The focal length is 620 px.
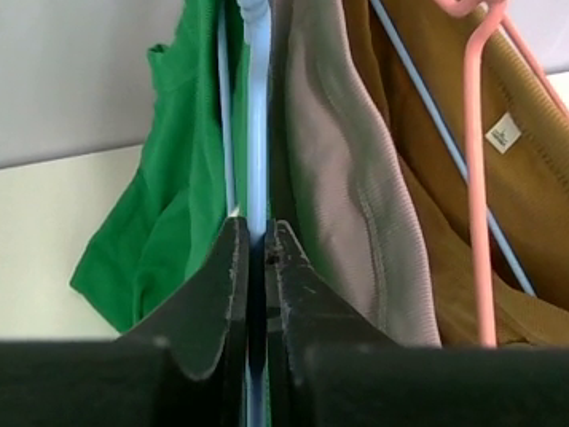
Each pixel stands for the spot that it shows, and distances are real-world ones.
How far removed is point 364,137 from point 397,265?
5.3 cm

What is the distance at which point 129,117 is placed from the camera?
0.55 meters

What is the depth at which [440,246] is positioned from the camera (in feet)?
1.01

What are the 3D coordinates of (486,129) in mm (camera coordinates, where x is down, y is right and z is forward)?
(-36, 85, 262)

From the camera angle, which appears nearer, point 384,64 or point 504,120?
point 504,120

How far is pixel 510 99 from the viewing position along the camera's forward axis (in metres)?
0.25

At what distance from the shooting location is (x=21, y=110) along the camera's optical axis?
49.3 centimetres

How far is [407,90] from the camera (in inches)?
11.66

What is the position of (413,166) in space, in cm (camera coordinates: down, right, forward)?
(-2.4, 6.4, 31.1)

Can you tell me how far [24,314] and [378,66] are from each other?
0.37 meters

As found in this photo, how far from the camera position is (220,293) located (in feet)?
0.32

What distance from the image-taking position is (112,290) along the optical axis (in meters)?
0.52

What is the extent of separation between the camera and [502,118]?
0.831ft

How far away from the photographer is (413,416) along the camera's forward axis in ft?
0.11

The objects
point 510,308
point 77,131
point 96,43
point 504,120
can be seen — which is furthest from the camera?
point 77,131

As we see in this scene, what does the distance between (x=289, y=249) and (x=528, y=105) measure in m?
0.16

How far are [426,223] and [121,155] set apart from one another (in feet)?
1.18

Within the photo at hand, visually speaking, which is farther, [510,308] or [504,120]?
[510,308]

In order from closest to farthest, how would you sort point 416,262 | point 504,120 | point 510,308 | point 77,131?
point 416,262 < point 504,120 < point 510,308 < point 77,131

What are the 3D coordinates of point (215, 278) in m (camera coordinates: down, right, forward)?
(0.011, -0.012, 0.106)

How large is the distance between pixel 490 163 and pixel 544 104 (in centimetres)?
3.9

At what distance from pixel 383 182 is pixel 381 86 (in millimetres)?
68

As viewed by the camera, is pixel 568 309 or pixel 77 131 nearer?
pixel 568 309
